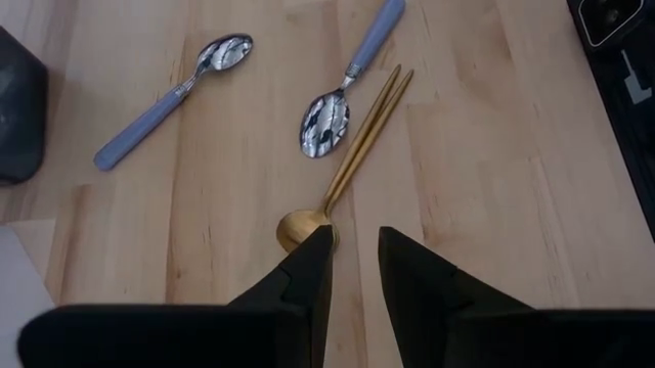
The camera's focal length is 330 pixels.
> Can you tell how far the point at (x=294, y=219) is from the camera? Answer in cm. A rough figure will do. Digits only.
22
> Distance from camera to the point at (x=313, y=329): does it exceed 2.8 cm? Answer yes or no.
Yes.
> The gold spoon at (x=352, y=153) — depth? Answer in cm. A rough figure will do. Digits only.
25
> From this vantage point, how far off is the point at (x=463, y=264)? Answer in cm. A rough figure will do. Digits only.
23
> How long would a straight line from the gold spoon at (x=352, y=153) to the point at (x=67, y=289) be? Answer in cm. A rough figure will do. Digits only.
23
> What's the distance to the point at (x=586, y=154) from the camera position? Answer in cm. A rough figure will do. Digits only.
24
